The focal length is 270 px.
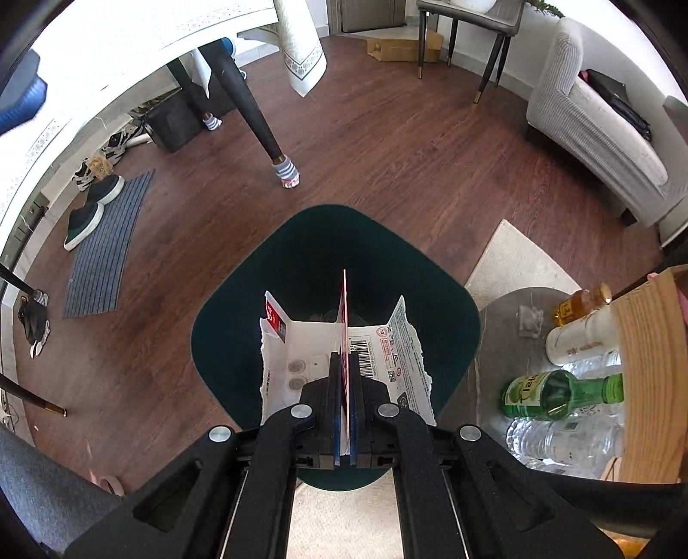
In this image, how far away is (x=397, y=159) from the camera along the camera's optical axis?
672mm

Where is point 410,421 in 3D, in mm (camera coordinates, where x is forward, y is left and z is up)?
(72, -21, -40)

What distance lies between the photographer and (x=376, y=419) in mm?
76

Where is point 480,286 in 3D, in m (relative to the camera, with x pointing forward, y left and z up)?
(0.521, -0.297, 0.008)

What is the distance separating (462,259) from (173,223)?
769 mm

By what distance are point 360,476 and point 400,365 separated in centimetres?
12.0

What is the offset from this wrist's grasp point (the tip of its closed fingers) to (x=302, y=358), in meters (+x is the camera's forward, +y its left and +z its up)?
(0.003, 0.022, 0.001)

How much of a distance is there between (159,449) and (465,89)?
1.716 metres

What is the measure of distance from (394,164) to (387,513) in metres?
0.827

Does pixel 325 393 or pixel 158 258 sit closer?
pixel 325 393

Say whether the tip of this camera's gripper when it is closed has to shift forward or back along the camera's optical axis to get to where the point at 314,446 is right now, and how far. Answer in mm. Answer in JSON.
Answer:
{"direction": "back", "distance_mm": 61}

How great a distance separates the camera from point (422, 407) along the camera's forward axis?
0.338ft

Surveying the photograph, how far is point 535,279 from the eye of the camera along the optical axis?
0.521 metres

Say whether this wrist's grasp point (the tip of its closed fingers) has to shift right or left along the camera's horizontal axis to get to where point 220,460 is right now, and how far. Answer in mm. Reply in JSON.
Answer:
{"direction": "left", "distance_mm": 34}

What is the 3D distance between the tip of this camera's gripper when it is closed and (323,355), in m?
0.013

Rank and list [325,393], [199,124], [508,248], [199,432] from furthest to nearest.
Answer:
[199,124]
[508,248]
[199,432]
[325,393]

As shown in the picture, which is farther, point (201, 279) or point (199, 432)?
point (201, 279)

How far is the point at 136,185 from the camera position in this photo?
2.356ft

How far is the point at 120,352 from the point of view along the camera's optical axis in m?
0.493

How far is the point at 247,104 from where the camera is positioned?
400 mm

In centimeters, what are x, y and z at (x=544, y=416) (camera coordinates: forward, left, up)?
(21.4, -23.4, -14.7)

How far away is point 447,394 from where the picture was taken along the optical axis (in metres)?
0.190

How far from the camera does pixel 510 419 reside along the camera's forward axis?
302 millimetres

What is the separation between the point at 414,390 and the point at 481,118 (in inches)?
43.50

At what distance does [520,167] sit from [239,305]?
0.917m

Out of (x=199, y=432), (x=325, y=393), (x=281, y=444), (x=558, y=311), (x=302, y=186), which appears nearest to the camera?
(x=281, y=444)

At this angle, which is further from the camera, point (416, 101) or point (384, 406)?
point (416, 101)
